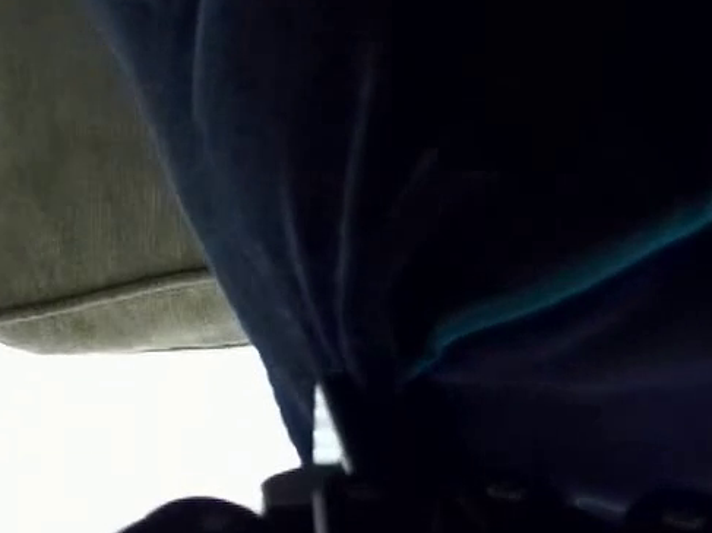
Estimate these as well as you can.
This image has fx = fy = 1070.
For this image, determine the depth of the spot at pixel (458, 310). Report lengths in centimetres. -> 15.4 cm
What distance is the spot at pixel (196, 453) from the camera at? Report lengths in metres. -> 0.910 m
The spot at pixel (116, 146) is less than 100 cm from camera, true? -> yes
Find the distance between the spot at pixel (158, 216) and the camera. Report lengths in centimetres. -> 59.9 cm
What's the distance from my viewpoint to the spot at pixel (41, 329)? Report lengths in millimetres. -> 649 mm
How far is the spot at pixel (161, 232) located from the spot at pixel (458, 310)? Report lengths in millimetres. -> 468 mm
